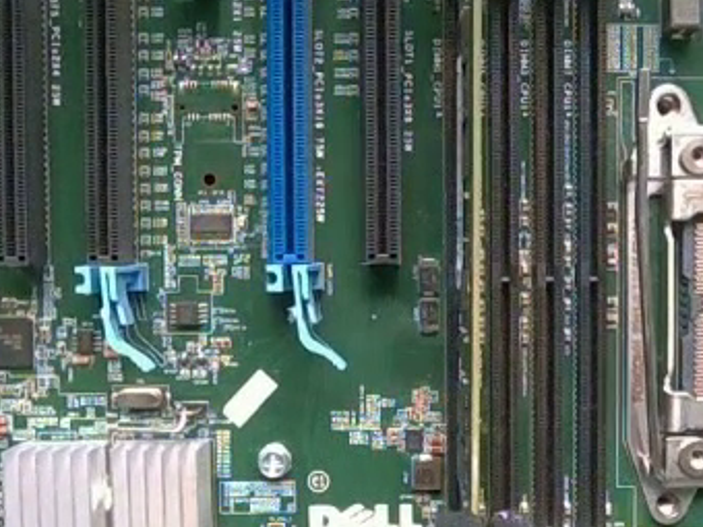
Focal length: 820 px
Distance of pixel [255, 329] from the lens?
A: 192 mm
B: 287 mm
A
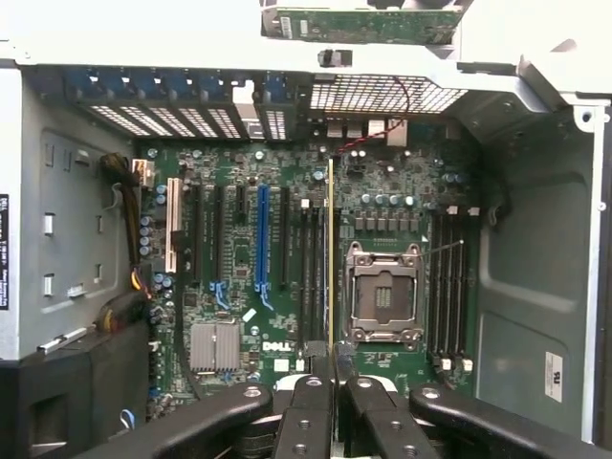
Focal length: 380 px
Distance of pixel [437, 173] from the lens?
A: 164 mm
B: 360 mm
B
